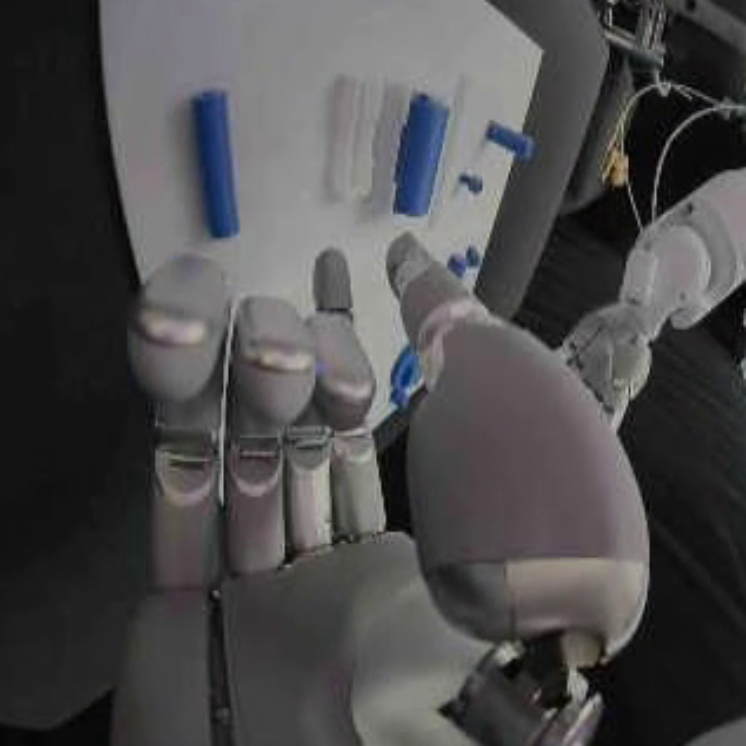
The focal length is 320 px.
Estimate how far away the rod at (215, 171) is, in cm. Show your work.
Actual size ≈ 5.1 cm
Endpoints: (208, 90), (222, 238)
Apparent size = √((222 − 208)² + (238 − 90)²) = 149 px
Distance = focal length × actual size ÷ apparent size = 320 × 5.1 ÷ 149 = 11.0 cm
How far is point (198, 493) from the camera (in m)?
0.074
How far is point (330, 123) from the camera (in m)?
0.154
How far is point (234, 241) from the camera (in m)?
0.148
